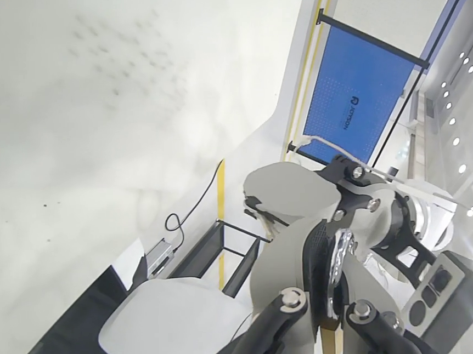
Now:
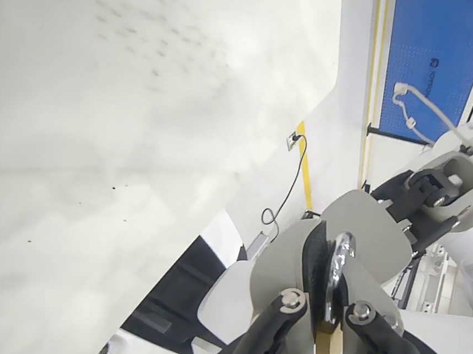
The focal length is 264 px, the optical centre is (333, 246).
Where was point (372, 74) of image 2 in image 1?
[298, 96]
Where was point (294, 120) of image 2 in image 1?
[233, 143]
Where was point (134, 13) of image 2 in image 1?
[110, 33]
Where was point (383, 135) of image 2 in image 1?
[302, 154]
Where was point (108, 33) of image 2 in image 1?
[81, 50]
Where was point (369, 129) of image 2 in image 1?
[289, 147]
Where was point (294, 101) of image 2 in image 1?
[238, 126]
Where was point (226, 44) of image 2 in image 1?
[188, 71]
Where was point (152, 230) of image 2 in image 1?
[77, 251]
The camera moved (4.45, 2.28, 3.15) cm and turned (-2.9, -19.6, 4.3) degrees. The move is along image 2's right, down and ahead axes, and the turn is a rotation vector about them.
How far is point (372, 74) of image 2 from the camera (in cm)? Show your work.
Same point in image 1: (298, 96)
Lens distortion: too large to triangulate
Depth by eye ≈ 303.2 cm
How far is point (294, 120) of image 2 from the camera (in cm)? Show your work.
Same point in image 1: (233, 143)
Lens distortion: small
Corrected for the turn = (233, 143) rotated by (2.9, 19.6, -4.3) degrees = (319, 139)
Disparity in x = 319 − 294 = 25 px
Pixels from centre = 319 − 333 = -14 px
Depth = (focal length × move right − pixels from centre × move ahead) / disparity = (264 × 4.45 − (-14) × 3.15) / 25 = (1174.8 − (-44.1)) / 25 = 1218.9 / 25 = 48.8 cm
